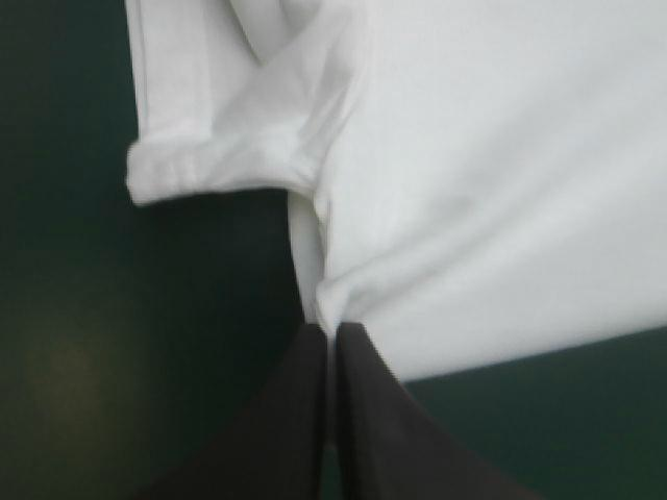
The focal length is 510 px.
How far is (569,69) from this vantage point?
19.6 centimetres

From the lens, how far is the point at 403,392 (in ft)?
0.285

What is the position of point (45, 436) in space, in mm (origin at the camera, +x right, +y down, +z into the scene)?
(-98, 73, 179)

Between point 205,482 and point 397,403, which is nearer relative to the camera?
point 205,482

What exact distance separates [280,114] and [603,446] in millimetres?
168

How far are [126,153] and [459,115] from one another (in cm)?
12.3

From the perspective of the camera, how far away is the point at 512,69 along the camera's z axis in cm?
19.4

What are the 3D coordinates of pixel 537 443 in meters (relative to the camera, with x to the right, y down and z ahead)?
(0.075, 0.079, 0.188)

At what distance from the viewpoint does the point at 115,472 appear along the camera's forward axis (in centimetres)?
17.8

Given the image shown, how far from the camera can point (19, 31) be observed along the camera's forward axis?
0.635 feet

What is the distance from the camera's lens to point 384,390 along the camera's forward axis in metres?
0.086

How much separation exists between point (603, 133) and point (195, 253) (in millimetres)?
157

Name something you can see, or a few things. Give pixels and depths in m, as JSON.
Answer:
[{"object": "cloth", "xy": [469, 186], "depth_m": 0.186}]

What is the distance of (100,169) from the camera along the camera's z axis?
0.190 metres

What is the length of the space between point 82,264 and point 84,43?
8.3 cm

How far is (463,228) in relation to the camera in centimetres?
18.2

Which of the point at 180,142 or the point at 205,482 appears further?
the point at 180,142

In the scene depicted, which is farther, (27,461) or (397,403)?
(27,461)
